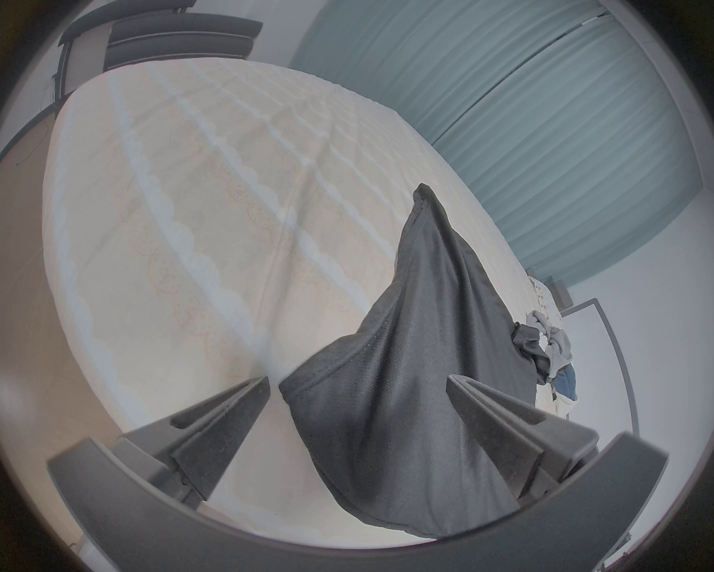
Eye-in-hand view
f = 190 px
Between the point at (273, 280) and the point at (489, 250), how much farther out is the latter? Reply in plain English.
It's 16.1 inches deeper.
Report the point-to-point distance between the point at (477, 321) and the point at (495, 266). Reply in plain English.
Somewhere around 13.6 inches.
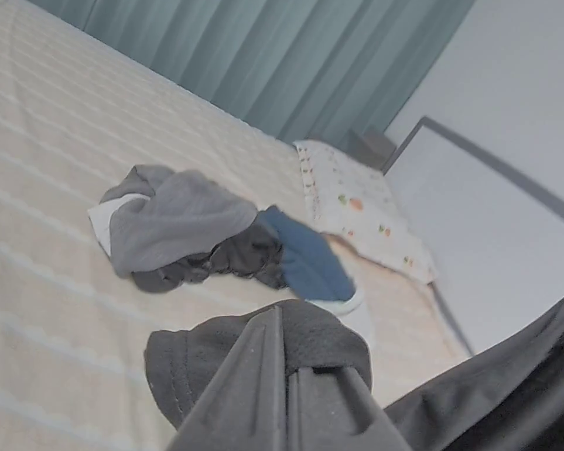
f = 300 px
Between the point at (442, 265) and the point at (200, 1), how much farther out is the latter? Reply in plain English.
It's 10.6 inches deeper.
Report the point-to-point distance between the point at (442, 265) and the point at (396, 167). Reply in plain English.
Somewhere around 22.8 inches.
